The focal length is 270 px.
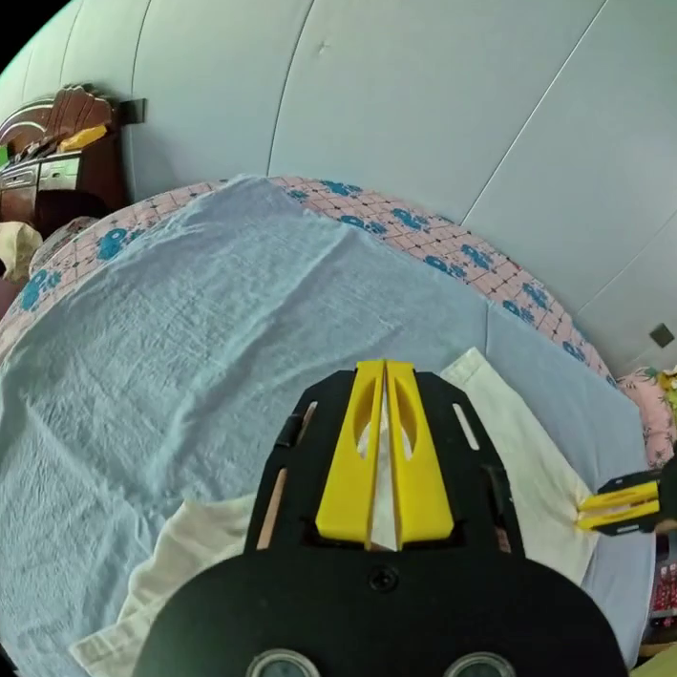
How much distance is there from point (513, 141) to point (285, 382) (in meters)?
0.929

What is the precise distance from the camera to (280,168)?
87.5 cm

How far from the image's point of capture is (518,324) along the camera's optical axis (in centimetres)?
58.1

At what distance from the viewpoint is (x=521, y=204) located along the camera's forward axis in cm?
72.9

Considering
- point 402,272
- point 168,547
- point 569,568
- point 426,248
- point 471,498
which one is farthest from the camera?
point 426,248

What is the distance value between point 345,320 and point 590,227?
3.281ft

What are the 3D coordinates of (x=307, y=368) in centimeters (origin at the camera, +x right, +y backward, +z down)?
(-4.4, -38.2, 4.1)

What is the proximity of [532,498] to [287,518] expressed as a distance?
1.484 ft

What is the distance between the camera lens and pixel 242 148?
836 millimetres

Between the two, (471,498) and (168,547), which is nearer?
(471,498)

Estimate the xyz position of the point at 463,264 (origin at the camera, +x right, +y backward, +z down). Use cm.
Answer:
(34.0, -68.4, -21.2)

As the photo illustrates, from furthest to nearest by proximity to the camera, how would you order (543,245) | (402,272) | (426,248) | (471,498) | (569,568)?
(543,245)
(426,248)
(402,272)
(569,568)
(471,498)

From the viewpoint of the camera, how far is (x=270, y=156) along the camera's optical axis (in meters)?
0.844

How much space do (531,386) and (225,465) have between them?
0.572 meters

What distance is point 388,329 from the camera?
460 millimetres

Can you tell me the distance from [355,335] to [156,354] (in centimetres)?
30.5

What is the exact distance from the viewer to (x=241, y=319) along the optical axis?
0.405 meters

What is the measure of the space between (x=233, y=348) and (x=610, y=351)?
1681mm

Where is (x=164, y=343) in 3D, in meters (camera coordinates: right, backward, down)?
(-0.254, -0.354, 0.001)

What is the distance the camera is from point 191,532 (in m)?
0.210

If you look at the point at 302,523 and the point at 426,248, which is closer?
the point at 302,523

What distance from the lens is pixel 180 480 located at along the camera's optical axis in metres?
0.255

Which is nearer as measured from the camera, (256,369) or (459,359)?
(256,369)
